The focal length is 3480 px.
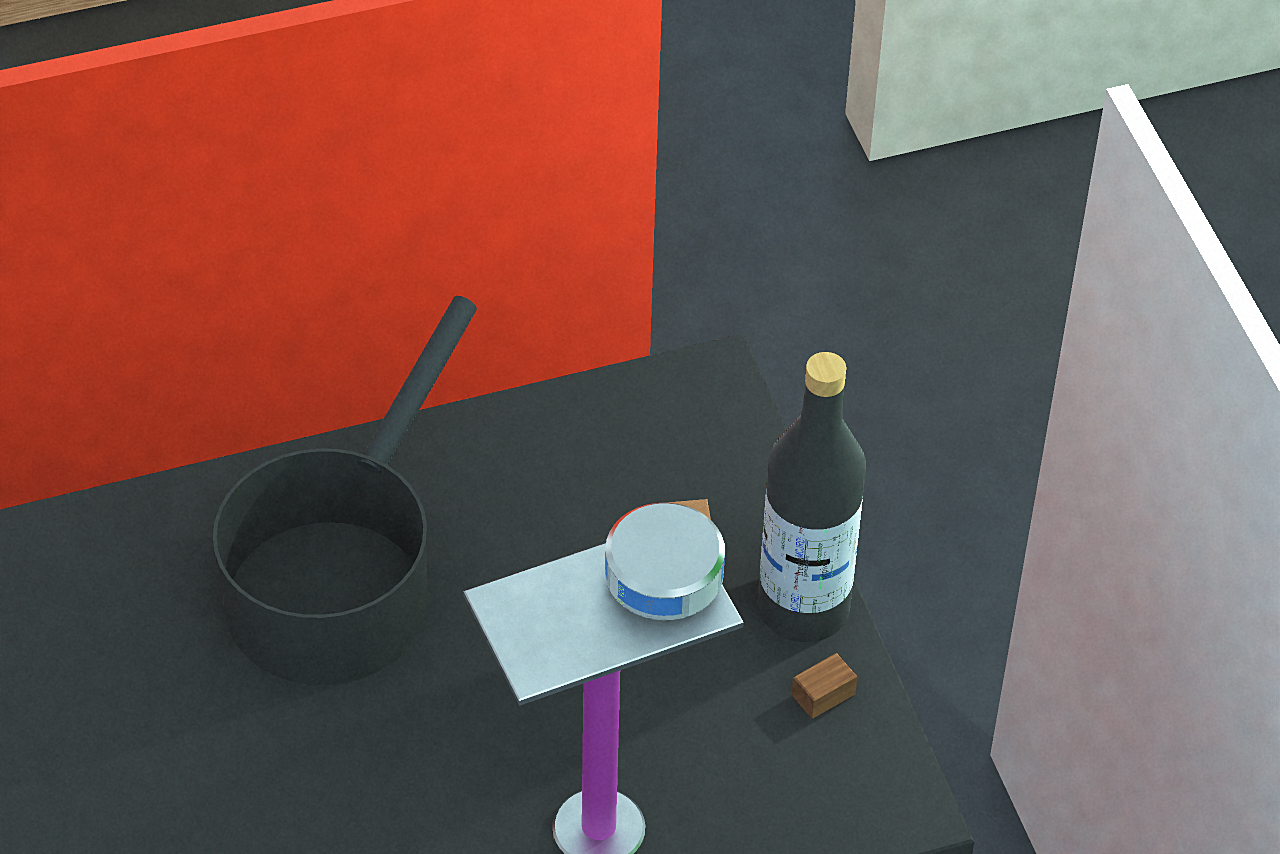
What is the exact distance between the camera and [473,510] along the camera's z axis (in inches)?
114.40

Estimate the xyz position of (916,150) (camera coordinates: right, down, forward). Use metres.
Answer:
(0.342, -0.342, 4.305)

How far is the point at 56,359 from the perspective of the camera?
318.5 cm

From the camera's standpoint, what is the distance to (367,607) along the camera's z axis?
2.723 m

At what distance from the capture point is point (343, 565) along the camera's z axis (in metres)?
2.862

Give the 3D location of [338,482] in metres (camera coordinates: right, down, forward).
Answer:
(-0.247, 0.045, 2.850)

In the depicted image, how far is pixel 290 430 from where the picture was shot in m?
3.368

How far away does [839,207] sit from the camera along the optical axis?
4.247 meters

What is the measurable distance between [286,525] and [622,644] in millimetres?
510

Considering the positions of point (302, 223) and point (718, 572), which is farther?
point (302, 223)

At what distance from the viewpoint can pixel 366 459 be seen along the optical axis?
2818 millimetres

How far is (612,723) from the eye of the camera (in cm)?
257.6

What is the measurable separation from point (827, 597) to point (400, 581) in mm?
353

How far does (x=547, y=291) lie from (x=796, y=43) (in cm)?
118.5

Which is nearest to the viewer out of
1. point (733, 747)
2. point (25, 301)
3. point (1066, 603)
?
point (733, 747)

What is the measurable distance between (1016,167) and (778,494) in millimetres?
1676
